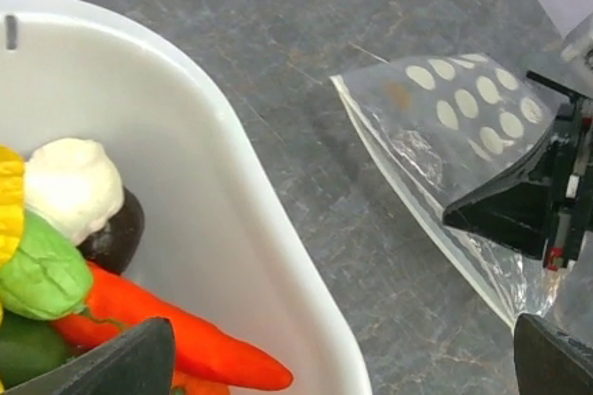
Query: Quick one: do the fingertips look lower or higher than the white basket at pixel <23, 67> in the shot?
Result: lower
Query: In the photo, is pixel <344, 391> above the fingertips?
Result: no
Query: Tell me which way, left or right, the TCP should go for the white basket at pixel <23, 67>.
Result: left
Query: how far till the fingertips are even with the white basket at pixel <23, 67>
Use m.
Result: around 0.166 m
